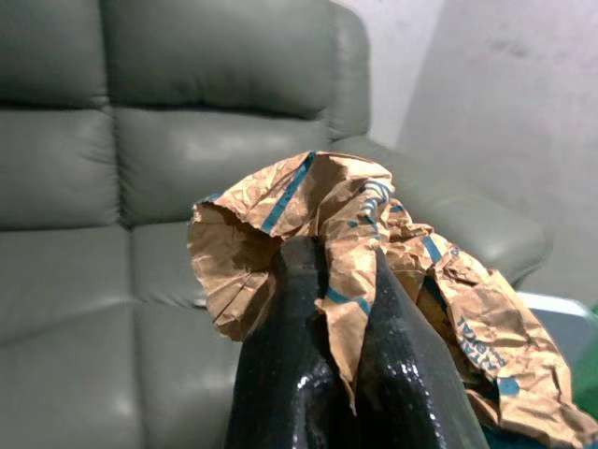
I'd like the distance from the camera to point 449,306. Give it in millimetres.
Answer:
About 100 mm.
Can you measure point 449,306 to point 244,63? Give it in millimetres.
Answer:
Straight line: 827 mm.
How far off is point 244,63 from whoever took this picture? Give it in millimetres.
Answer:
Close to 820 mm.
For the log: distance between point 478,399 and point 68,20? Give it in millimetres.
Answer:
About 949 mm apart.
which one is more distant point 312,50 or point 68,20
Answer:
Point 312,50, by depth.
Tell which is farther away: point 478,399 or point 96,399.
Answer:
Point 96,399.
